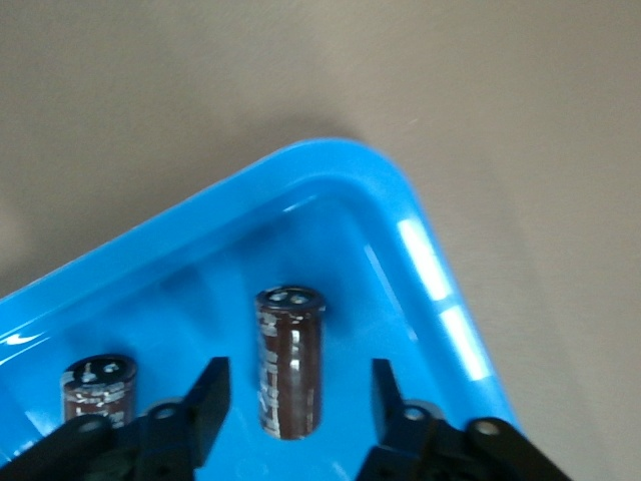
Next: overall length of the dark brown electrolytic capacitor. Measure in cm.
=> 7.0cm.
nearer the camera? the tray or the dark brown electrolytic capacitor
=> The tray.
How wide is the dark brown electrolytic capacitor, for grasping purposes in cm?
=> 2.6cm.
